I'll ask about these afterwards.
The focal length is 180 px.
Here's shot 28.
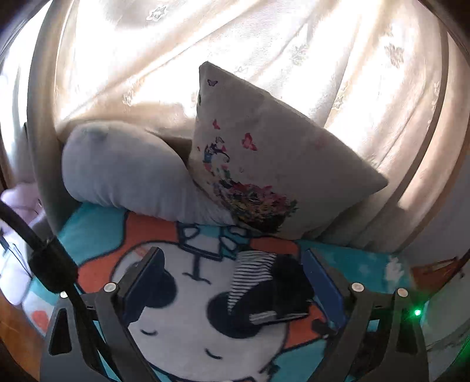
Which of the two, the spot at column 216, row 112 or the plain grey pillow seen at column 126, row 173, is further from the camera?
plain grey pillow seen at column 126, row 173
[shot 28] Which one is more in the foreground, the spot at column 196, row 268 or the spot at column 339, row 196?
spot at column 339, row 196
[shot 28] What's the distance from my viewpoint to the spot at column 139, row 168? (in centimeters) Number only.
29.5
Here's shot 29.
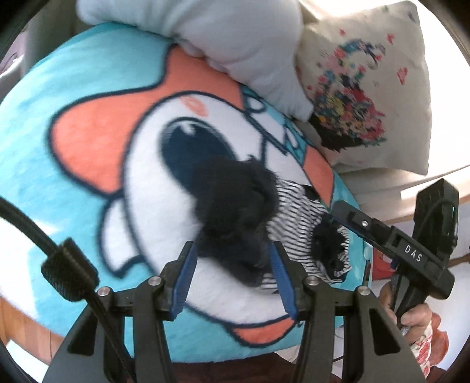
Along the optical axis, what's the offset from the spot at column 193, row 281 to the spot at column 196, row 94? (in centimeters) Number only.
4.9
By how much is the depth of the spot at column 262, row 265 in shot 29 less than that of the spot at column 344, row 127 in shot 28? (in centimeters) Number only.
14.8
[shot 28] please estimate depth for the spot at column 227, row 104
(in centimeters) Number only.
22.5
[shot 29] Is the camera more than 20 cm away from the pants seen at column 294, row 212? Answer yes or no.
Yes
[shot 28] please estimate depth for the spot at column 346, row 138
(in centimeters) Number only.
31.4
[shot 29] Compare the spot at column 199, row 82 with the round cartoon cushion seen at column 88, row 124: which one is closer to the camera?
round cartoon cushion seen at column 88, row 124
